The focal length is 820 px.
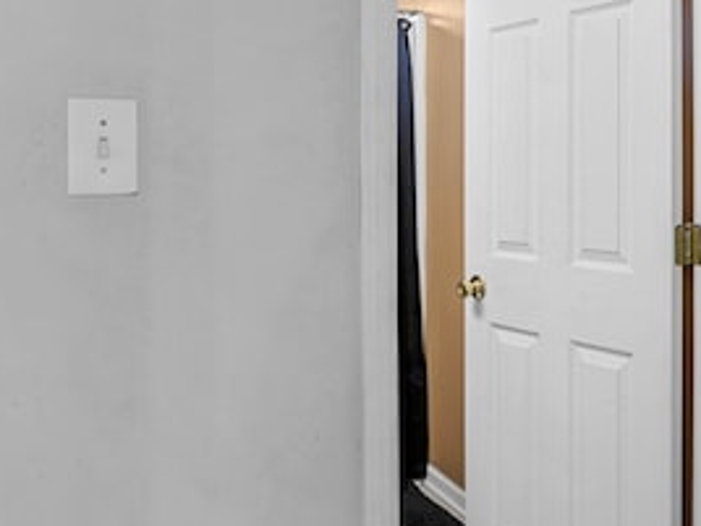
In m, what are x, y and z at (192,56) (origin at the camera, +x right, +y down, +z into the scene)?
(-0.20, -0.28, 1.16)

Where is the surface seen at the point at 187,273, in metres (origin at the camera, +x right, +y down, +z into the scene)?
(-0.21, 0.01, 1.18)

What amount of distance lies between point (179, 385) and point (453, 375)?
6.38 feet

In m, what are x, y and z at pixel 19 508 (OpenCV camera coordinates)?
(-0.39, 0.30, 1.15)

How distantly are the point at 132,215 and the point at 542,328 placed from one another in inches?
45.4

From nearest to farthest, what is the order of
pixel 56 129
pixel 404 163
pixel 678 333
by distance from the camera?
1. pixel 56 129
2. pixel 678 333
3. pixel 404 163

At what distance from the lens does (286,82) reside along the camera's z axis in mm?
1195

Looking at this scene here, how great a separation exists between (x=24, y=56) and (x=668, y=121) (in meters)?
1.17

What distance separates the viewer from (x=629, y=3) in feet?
5.57

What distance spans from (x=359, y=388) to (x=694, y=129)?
3.04ft

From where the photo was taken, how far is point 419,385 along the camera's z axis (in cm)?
310

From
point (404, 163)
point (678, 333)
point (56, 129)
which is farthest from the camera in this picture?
point (404, 163)

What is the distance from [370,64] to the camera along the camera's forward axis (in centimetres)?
122

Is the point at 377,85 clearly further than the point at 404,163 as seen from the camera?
No

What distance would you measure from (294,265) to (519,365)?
3.43 feet

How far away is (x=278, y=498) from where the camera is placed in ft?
4.04

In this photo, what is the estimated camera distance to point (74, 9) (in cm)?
111

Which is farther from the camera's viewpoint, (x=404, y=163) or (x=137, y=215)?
(x=404, y=163)

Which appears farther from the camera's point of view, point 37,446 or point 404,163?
point 404,163

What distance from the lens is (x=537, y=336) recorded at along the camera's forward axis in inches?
79.5

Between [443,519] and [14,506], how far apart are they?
6.79 feet

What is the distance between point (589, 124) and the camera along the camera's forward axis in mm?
1823

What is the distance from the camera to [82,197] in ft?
3.72
